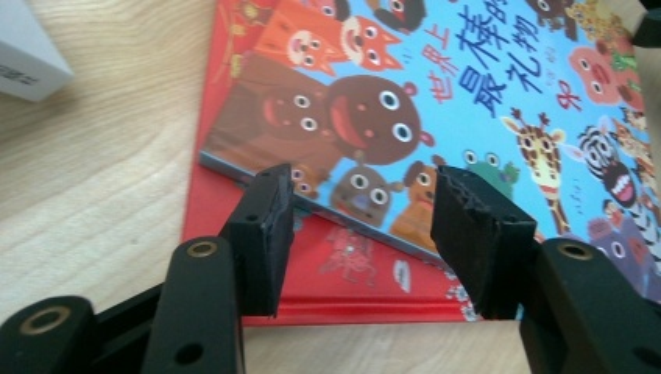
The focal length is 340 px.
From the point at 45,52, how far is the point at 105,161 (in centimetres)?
3.7

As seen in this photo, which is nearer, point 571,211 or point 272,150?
point 272,150

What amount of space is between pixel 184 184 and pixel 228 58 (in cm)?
5.5

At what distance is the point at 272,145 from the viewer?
0.11 metres

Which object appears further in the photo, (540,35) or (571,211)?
(540,35)

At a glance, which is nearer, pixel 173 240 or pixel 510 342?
pixel 173 240

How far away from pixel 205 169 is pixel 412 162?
84 millimetres

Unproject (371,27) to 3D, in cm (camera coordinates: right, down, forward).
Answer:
(2.0, -7.7, 16.3)

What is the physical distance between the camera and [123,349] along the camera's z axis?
61mm

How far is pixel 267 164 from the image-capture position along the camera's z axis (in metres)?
0.11

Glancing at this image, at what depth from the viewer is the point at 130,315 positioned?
0.217 ft

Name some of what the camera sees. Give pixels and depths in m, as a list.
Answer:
- blue book (485, 94): 0.180 m
- red book (351, 273): 0.130 m

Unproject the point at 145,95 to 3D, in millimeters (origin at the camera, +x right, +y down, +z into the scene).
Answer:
(-72, -36, 131)

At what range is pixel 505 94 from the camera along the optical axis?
18.7cm

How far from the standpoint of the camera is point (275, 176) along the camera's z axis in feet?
0.30

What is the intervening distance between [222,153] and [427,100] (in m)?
0.10

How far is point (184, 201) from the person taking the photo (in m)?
0.12

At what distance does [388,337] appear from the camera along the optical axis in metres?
0.14
